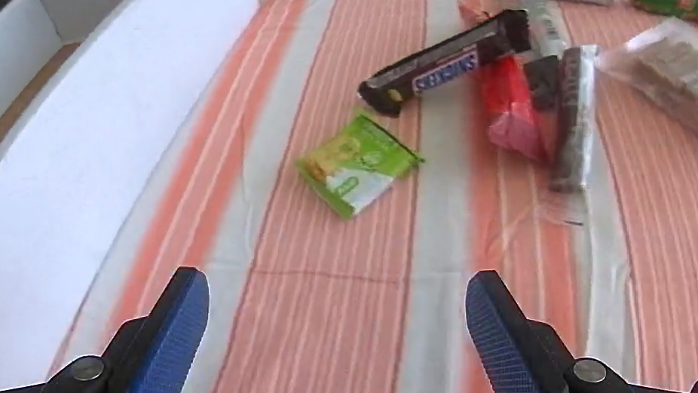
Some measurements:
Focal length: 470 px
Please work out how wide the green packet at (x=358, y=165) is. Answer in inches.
2.1
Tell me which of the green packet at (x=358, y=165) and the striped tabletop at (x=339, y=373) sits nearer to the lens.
striped tabletop
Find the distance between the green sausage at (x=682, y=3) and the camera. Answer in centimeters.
27.6
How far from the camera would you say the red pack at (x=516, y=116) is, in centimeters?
23.9
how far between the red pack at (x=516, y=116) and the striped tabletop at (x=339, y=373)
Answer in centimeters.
16.0
